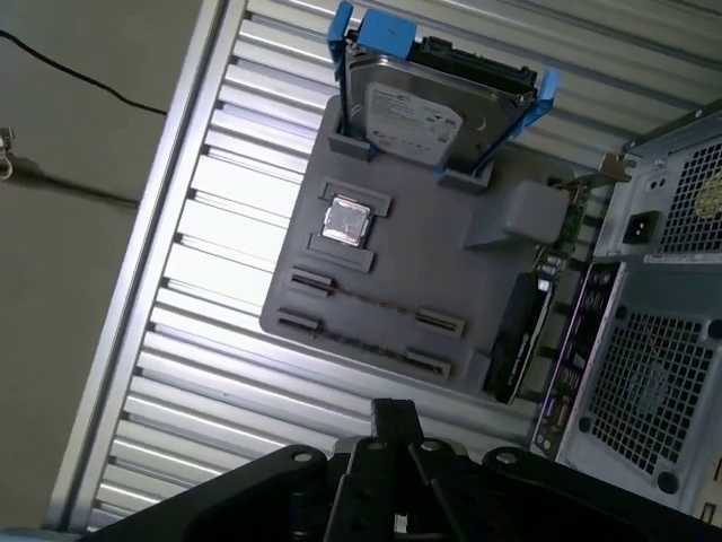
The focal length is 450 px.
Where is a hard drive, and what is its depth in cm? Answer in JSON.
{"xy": [434, 107], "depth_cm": 25.5}
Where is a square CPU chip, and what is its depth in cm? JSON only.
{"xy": [346, 221], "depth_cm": 35.8}
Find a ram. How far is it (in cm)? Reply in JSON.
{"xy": [372, 300], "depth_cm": 36.7}
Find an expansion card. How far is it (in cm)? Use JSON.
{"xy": [518, 332], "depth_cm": 30.4}
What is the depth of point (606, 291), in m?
0.331
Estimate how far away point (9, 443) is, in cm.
118.4
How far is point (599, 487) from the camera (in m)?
0.093
